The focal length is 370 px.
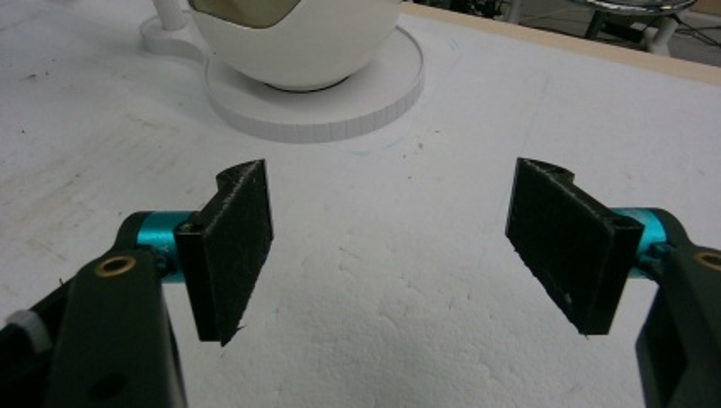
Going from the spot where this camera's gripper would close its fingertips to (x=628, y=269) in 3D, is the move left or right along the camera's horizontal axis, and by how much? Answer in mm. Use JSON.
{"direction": "right", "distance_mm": 46}

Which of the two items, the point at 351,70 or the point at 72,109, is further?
the point at 72,109

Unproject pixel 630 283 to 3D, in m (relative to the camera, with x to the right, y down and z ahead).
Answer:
(0.127, 0.037, 0.172)

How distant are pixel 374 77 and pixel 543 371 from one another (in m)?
0.21

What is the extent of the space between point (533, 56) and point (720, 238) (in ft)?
0.62

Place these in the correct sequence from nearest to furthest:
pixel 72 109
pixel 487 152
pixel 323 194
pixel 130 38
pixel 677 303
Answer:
pixel 677 303, pixel 323 194, pixel 487 152, pixel 72 109, pixel 130 38

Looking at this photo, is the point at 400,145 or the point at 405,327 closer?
the point at 405,327

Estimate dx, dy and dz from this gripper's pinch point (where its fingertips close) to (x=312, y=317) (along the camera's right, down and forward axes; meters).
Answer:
(-0.030, 0.044, 0.051)

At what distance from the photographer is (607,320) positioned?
80 millimetres

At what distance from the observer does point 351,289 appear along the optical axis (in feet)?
0.56

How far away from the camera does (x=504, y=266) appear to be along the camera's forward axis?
179 millimetres

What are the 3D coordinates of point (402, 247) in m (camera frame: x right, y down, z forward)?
(0.021, 0.022, 0.186)

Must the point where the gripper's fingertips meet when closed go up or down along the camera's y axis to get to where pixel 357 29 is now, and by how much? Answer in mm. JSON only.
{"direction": "up", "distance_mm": 106}

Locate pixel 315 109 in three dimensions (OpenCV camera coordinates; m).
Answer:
(-0.029, -0.061, 0.241)

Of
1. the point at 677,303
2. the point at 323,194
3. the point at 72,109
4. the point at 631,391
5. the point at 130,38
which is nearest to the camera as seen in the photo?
the point at 677,303

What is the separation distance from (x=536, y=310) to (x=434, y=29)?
273 millimetres

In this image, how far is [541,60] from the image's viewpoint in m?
0.30

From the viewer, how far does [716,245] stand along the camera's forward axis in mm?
185

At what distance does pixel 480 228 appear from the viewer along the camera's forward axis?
0.19 m

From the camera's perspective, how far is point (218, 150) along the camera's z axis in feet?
0.77

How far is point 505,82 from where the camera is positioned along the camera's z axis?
11.11 inches

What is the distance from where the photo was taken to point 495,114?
0.841ft

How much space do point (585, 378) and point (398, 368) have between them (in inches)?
2.91

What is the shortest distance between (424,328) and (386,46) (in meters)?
0.23

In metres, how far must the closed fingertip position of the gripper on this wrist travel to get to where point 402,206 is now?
0.09

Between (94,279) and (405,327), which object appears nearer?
(94,279)

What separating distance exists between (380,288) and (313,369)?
1.80 inches
